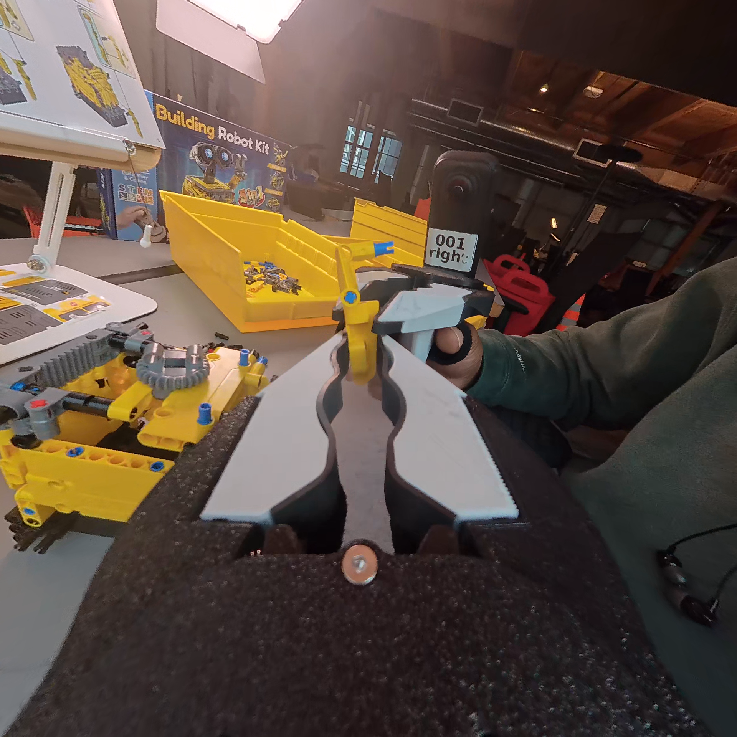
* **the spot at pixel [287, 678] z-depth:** 4.0 cm
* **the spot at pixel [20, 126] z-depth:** 21.8 cm
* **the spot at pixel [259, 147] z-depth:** 60.7 cm
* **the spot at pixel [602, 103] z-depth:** 431.6 cm
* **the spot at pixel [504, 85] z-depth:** 418.0 cm
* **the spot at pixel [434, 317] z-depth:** 15.1 cm
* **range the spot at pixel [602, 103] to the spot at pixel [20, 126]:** 644.5 cm
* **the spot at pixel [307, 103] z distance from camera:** 66.9 cm
